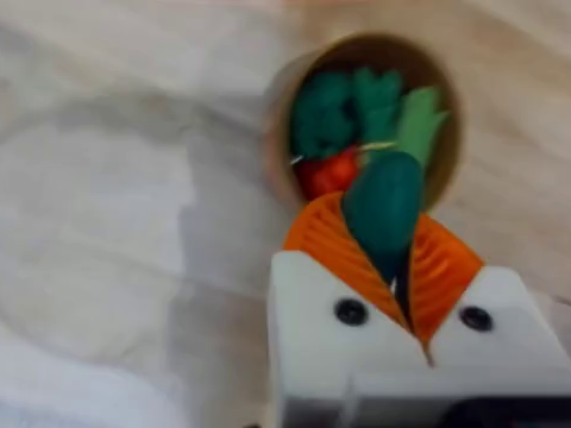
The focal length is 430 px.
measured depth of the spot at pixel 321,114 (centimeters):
33.2
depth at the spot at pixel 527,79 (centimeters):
47.4
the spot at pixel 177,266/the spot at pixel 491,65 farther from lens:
spot at pixel 491,65
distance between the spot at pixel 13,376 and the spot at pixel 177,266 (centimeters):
15.5
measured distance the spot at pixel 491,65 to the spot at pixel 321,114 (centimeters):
24.0
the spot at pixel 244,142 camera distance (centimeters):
39.2
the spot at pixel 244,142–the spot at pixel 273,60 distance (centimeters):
8.1
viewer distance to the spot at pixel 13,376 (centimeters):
33.3
